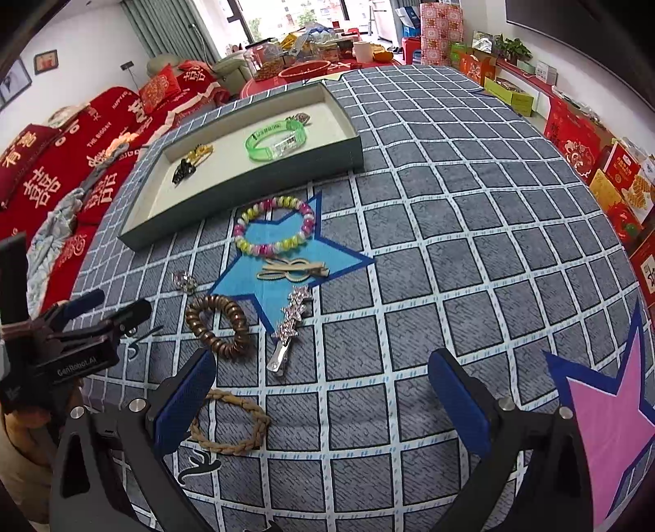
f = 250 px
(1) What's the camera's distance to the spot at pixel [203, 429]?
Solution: 138 millimeters.
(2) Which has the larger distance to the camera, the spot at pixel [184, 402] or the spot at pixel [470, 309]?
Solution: The spot at pixel [470, 309].
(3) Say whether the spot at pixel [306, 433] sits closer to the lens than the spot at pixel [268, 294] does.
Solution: Yes.
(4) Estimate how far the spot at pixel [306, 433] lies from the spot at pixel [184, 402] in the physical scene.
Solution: 81 millimeters.
